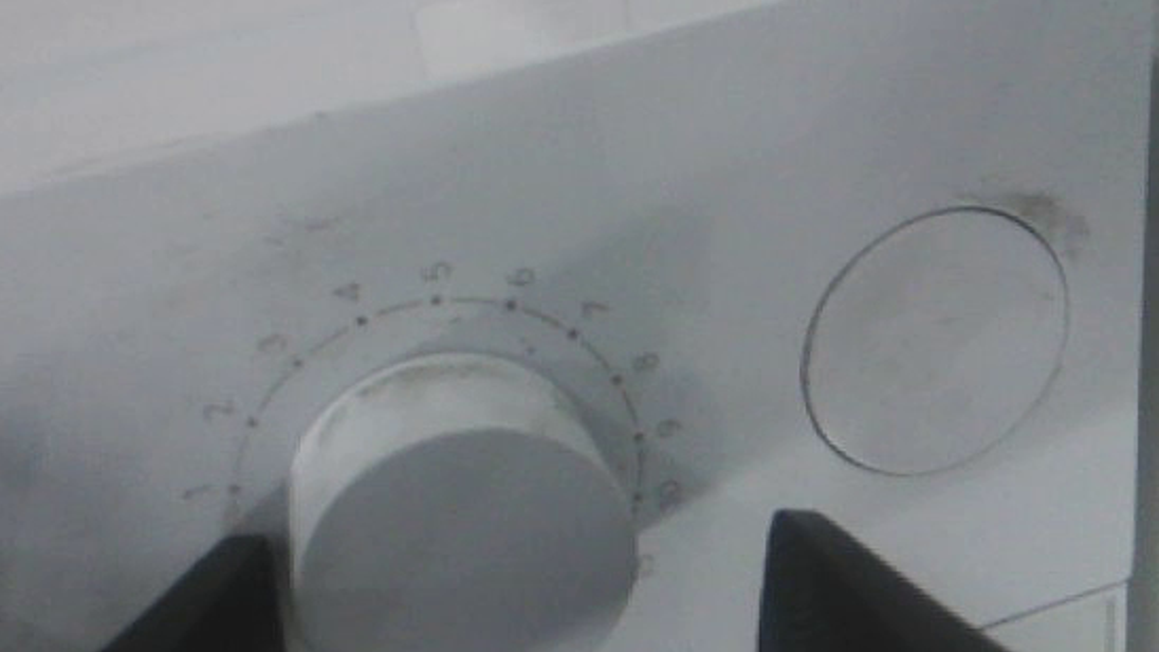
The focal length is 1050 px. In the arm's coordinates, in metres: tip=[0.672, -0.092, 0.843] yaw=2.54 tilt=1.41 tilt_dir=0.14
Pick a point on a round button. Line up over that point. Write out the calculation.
Round button: at (935, 341)
Going straight down, the gripper lands at: (492, 604)
Gap right in the image ≈ -0.017 m (measured parallel to the ground, though from here the point appears right of the landing spot)
Gap up in the image ≈ 0.008 m
Image right, in the arm's axes = (cos(yaw), sin(yaw)) = (cos(2.54), sin(2.54)) = (-0.824, 0.566)
Image up, in the arm's axes = (-sin(yaw), cos(yaw)) = (-0.566, -0.824)
Move = gap right × image right + gap up × image up = -0.017 × (-0.824, 0.566) + 0.008 × (-0.566, -0.824) = (0.009, -0.016) m
Target = tip + move = (0.672, -0.092) + (0.009, -0.016) = (0.681, -0.108) m
Distance to move = √(0.009² + (-0.016)²) = 0.018 m
Lined up already (within 0.02 m)? 0.018 < 0.02, so yes
